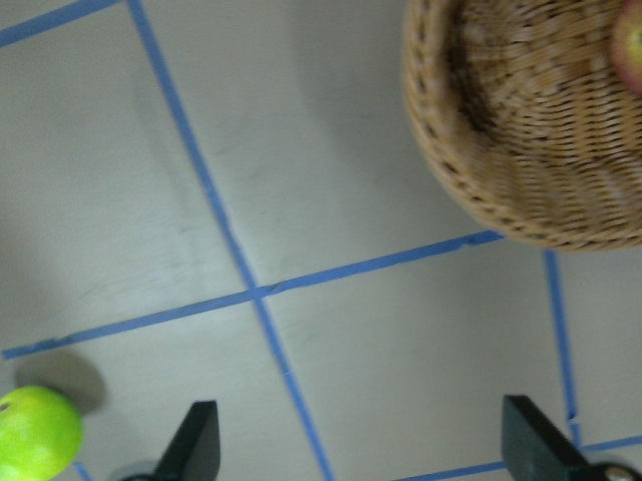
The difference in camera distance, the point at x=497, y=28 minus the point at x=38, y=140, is -4.7 cm.
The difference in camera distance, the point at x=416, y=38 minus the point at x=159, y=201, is -11.3 cm.
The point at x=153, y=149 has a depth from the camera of 34.4 cm.
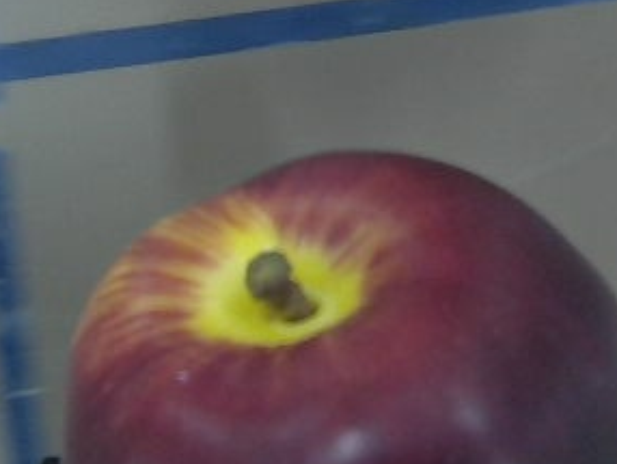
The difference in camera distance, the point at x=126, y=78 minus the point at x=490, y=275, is 12.0 cm.
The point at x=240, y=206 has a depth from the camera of 15.0 cm.
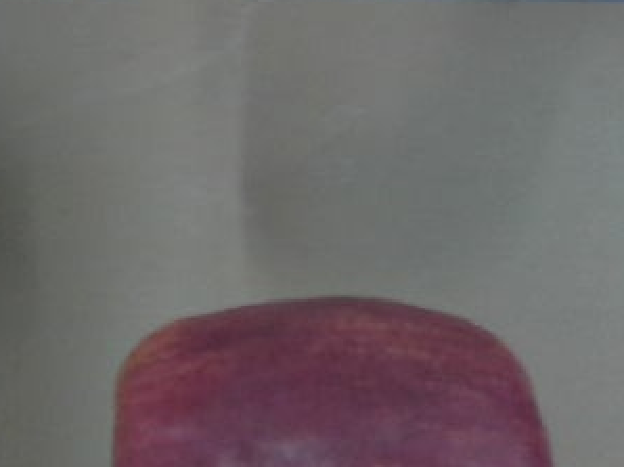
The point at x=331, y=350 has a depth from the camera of 15.0 cm.
